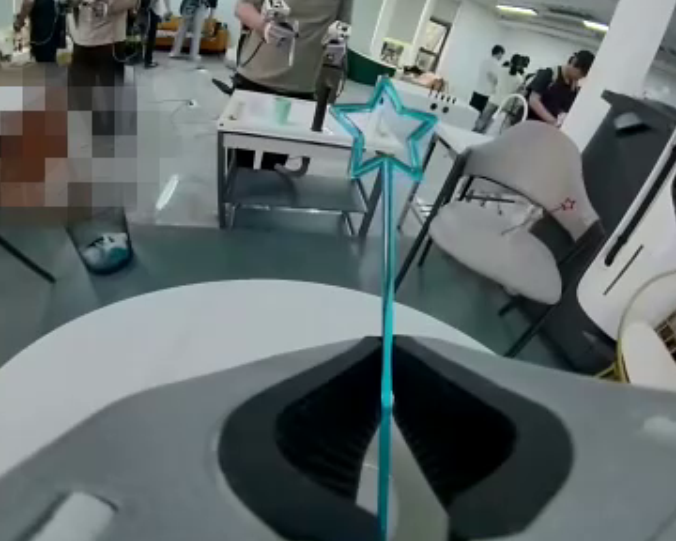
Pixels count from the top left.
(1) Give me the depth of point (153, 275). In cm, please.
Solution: Somewhere near 100.6 cm.
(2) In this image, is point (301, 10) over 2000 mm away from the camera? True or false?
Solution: false
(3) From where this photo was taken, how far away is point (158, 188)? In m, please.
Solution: The camera is 1.707 m from point (158, 188).
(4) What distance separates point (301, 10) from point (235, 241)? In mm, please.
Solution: About 1038 mm, straight-line.
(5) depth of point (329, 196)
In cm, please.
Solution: Looks like 132.2 cm.
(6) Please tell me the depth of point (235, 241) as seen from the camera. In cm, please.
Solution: Depth: 121.5 cm.
